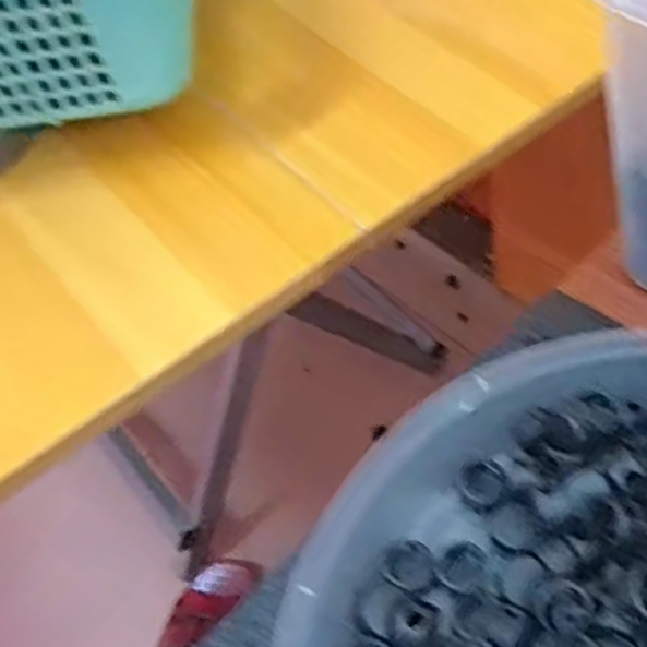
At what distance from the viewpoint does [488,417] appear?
0.943 feet

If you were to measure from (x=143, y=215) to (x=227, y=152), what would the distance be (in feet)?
0.220

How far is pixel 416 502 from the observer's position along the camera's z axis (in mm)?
287

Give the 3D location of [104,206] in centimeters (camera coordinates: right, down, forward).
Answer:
(-12.8, -6.9, 52.8)

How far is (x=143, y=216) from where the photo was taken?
0.526 metres

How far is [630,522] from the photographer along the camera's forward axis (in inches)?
9.81

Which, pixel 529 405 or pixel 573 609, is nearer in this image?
pixel 573 609

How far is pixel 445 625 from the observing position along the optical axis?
0.269 metres

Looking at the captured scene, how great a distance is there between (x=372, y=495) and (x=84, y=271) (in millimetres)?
338

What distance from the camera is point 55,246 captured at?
1.760 ft

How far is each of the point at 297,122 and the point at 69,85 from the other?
0.124 metres

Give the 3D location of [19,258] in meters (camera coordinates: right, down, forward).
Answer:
(-0.180, -0.038, 0.539)

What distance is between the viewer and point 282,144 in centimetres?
50.5

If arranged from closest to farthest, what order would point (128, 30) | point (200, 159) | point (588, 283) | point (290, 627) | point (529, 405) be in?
1. point (290, 627)
2. point (529, 405)
3. point (588, 283)
4. point (128, 30)
5. point (200, 159)

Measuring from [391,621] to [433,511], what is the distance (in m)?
0.045

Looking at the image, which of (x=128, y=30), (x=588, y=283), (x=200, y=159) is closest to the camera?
(x=588, y=283)

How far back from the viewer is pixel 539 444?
28.6 centimetres

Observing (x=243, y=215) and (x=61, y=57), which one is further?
(x=243, y=215)

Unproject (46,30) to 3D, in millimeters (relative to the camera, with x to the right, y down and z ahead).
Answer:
(-129, -138, 427)

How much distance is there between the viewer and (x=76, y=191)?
1.675ft

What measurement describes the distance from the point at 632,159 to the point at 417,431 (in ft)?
0.409

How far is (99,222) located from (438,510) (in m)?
0.319

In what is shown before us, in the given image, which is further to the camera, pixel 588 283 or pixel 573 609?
pixel 588 283
